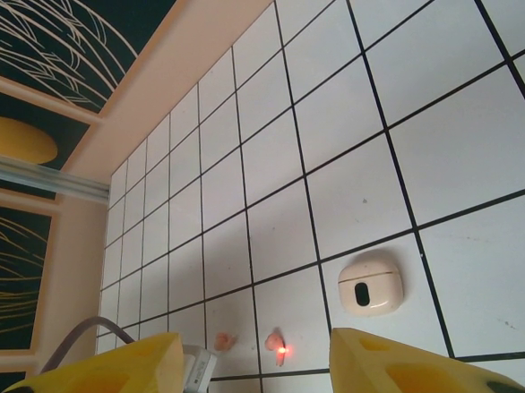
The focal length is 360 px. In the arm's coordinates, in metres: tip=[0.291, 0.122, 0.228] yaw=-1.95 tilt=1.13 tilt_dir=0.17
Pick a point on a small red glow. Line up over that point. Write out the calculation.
Small red glow: pixel (281, 351)
Spot straight below the gripper: (510, 359)
Error right in the picture: about -0.196 m
Error up in the picture: about 0.017 m
Picture right, in the arm's axes = (cos(yaw), sin(yaw)) = (cos(-1.95), sin(-1.95)) = (-0.370, -0.929)
Picture up, in the arm's axes = (-sin(yaw), cos(yaw)) = (0.929, -0.370)
Move = error right * picture right + error up * picture up = -0.196 * (-0.370, -0.929) + 0.017 * (0.929, -0.370) = (0.088, 0.176) m
Target = tip + move = (0.291, 0.122) + (0.088, 0.176) = (0.379, 0.298) m
Distance to move = sqrt(0.088^2 + 0.176^2) = 0.197 m
Lined up before the move (within 0.02 m)? 0.197 >= 0.02, so no
